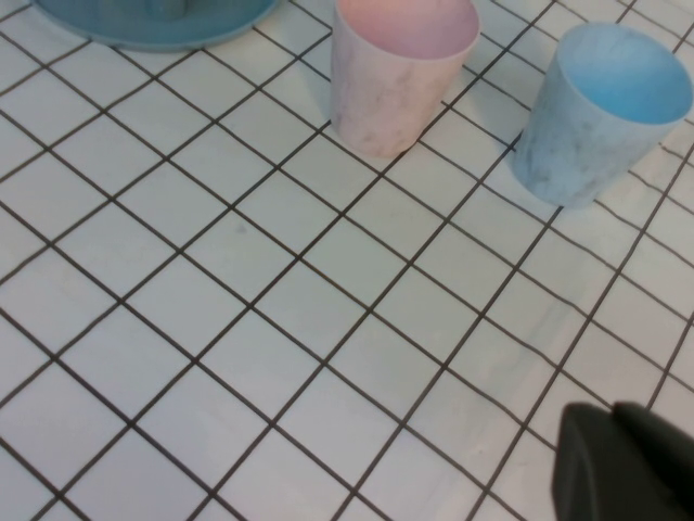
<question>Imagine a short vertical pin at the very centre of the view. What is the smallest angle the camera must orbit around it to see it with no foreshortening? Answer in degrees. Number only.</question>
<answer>57</answer>
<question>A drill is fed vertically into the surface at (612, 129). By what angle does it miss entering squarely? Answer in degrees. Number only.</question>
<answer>86</answer>
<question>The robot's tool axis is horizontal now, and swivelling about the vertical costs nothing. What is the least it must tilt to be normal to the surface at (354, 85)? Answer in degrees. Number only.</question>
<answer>10</answer>
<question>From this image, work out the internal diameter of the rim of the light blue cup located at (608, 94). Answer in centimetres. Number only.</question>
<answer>7.4</answer>
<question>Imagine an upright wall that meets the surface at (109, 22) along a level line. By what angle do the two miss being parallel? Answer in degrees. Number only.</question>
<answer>86</answer>
